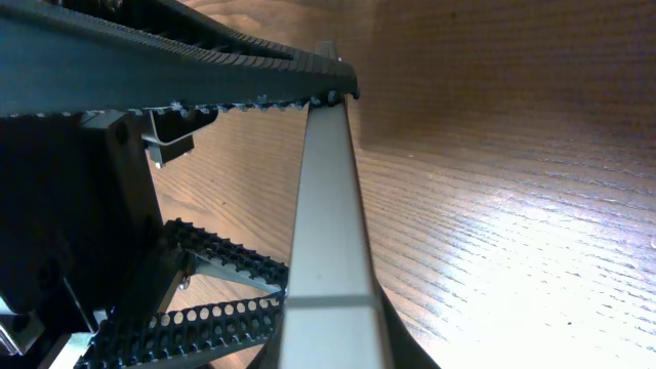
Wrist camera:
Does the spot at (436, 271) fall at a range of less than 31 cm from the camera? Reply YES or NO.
YES
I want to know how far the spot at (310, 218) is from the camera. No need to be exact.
7 cm
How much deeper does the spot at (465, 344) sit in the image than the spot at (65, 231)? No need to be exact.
8 cm
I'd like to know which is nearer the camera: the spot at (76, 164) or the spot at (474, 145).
The spot at (76, 164)
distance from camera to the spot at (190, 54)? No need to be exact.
6 cm
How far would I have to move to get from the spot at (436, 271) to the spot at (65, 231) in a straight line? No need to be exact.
16 cm
